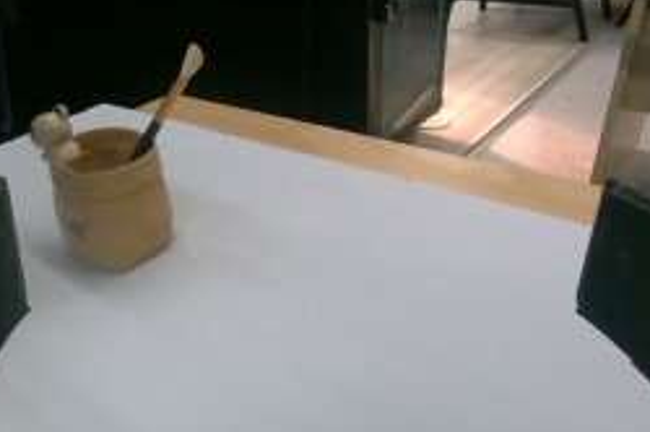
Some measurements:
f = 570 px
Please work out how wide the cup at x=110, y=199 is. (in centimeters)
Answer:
I'd estimate 7.5 cm.
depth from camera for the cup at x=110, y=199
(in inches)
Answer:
Its depth is about 13.9 in.
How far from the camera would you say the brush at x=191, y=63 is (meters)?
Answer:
The brush at x=191, y=63 sits about 0.355 m away.
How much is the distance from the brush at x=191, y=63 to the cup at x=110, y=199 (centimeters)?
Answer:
approx 9.9 cm
